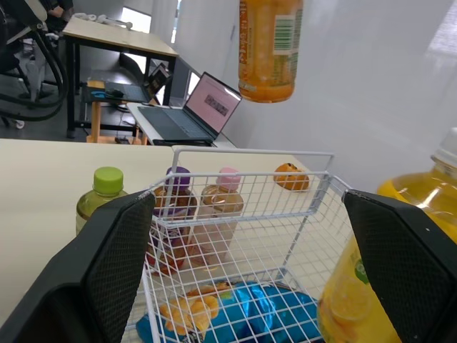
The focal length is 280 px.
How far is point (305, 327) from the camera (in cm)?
27.5
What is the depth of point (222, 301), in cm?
27.0
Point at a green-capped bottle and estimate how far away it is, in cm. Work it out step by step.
Location: (108, 178)
Opposite edges: (76, 210), (122, 173)
Apparent span = sqrt((122 - 76)^2 + (210 - 173)^2) = 59 px
Actual span ≈ 6.4 cm
Depth = focal length * actual span / apparent span = 280 * 6.4 / 59 = 30.4 cm
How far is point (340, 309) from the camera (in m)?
0.187
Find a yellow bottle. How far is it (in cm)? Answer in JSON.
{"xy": [353, 317], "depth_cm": 18.1}
